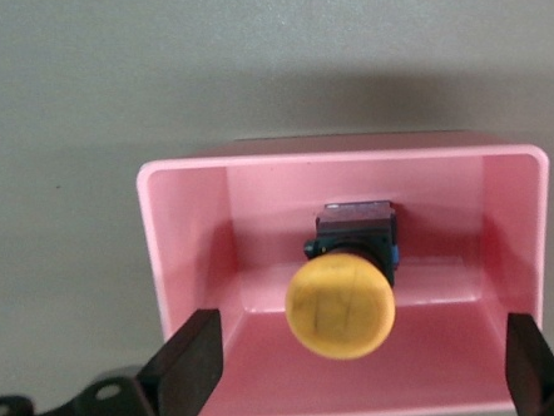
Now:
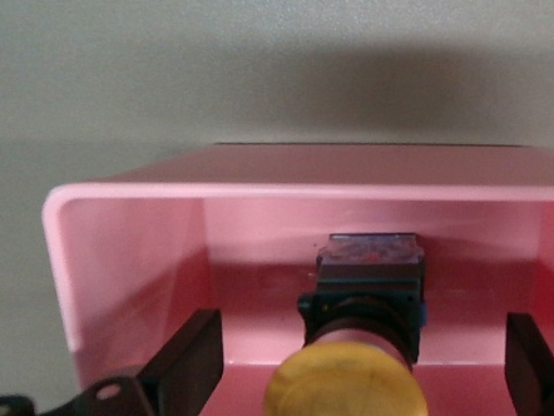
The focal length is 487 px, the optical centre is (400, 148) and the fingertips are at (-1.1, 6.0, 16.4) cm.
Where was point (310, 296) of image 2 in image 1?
[312, 241]
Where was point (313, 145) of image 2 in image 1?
[309, 137]
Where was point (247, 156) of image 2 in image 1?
[260, 143]
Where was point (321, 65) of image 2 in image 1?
[312, 78]
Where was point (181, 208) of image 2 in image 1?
[218, 180]
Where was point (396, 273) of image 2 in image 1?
[374, 223]
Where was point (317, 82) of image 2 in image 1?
[310, 90]
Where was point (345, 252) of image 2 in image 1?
[336, 214]
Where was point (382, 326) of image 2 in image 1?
[363, 252]
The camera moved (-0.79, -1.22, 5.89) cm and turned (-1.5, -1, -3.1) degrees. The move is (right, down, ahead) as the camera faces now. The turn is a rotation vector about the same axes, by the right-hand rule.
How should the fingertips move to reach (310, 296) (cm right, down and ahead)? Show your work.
In image 1: (312, 241)
Lens distortion: small
Corrected for the turn = (312, 241) rotated by (1.5, 1, 3.1) degrees = (317, 223)
Disparity in y = 223 - 296 = -73 px
Pixels from centre = 223 - 148 = 75 px
Depth = (focal length * move down - pixels from centre * move ahead) / disparity = (487 * (-1.22) - 75 * 5.89) / (-73) = (-594.14 - 441.75) / (-73) = -1035.89 / (-73) = 14.2 cm
Right of the camera = (x - centre x) * depth / focal length = (310 - 400) * 14.2 / 487 = -2.6 cm
Down from the camera = (y - centre y) * depth / focal length = (296 - 148) * 14.2 / 487 = 4.3 cm
From the fingertips = (right, down, depth) - fingertips = (-2.6, 4.3, 14.2) - (-1.1, 6.0, 16.4) = (-1.5, -1.7, -2.2) cm
Between the fingers? no
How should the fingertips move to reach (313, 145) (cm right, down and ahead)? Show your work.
In image 1: (309, 137)
Lens distortion: small
Corrected for the turn = (309, 137) rotated by (1.5, 1, 3.1) degrees = (319, 120)
Disparity in y = 120 - 145 = -25 px
Pixels from centre = 120 - 148 = -28 px
Depth = (focal length * move down - pixels from centre * move ahead) / disparity = (487 * (-1.22) - (-28) * 5.89) / (-25) = (-594.14 - (-164.92)) / (-25) = -429.22 / (-25) = 17.2 cm
Right of the camera = (x - centre x) * depth / focal length = (313 - 400) * 17.2 / 487 = -3.1 cm
Down from the camera = (y - centre y) * depth / focal length = (145 - 148) * 17.2 / 487 = -0.1 cm
From the fingertips = (right, down, depth) - fingertips = (-3.1, -0.1, 17.2) - (-1.1, 6.0, 16.4) = (-2.0, -6.1, 0.8) cm
Between the fingers? no
